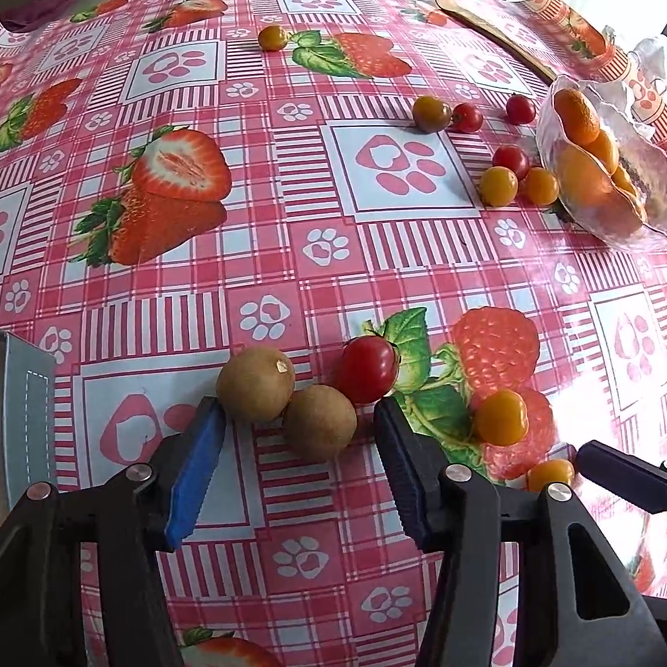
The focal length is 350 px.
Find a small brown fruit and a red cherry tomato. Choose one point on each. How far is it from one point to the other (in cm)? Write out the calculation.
Small brown fruit: pixel (255, 383), depth ≈ 10.7 cm
Red cherry tomato: pixel (367, 370), depth ≈ 11.6 cm
Gap across the image ≈ 3.6 cm
Depth gap = 11.6 - 10.7 = 0.9 cm
Total distance = √(gap across the image² + depth gap²) = √(3.6² + 0.9²) = 3.7 cm
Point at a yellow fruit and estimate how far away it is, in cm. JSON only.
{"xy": [501, 419], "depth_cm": 11.0}
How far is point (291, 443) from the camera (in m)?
0.110
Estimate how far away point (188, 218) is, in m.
0.152
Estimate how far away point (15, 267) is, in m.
0.144
